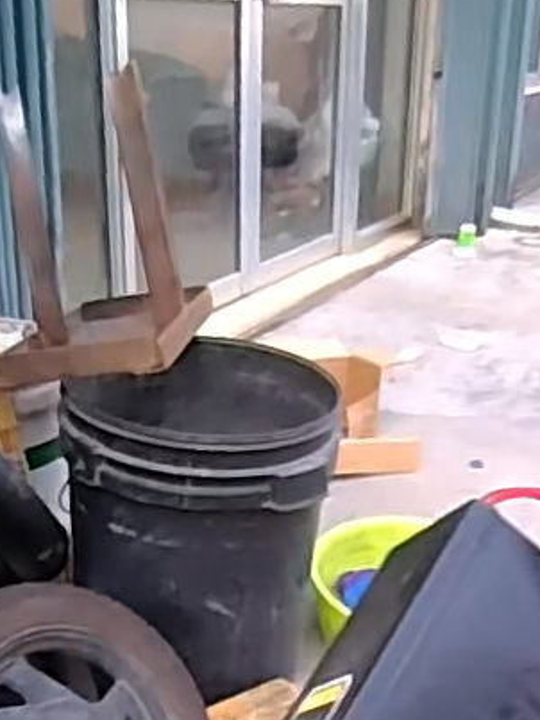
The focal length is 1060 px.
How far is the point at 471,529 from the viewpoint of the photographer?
388 mm

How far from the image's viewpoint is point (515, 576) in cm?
38.3

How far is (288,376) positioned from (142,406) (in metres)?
0.21

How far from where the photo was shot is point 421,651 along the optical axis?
0.36 meters

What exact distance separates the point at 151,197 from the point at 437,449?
3.436 ft

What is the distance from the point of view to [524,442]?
95.28 inches

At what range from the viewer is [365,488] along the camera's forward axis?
6.854ft

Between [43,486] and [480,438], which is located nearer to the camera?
[43,486]

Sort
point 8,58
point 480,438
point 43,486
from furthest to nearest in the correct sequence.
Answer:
point 480,438, point 8,58, point 43,486

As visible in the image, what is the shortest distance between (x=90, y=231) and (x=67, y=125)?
0.24 meters

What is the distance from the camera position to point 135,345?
1.23m

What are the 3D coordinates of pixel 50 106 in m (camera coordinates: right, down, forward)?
(-0.372, -0.424, 1.854)

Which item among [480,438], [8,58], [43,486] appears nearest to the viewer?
[43,486]

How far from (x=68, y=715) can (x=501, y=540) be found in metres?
0.78

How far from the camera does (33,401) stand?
145.6 centimetres

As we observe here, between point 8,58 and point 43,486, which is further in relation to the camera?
point 8,58

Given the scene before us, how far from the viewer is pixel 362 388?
2.23 metres

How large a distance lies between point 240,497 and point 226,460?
5.7 centimetres

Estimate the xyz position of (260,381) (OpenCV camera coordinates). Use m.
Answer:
(-0.014, 0.032, 1.505)

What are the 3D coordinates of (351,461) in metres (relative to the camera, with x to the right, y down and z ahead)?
(0.165, 0.208, 2.152)

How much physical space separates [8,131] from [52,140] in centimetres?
43.2

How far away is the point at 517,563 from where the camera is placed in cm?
38.6
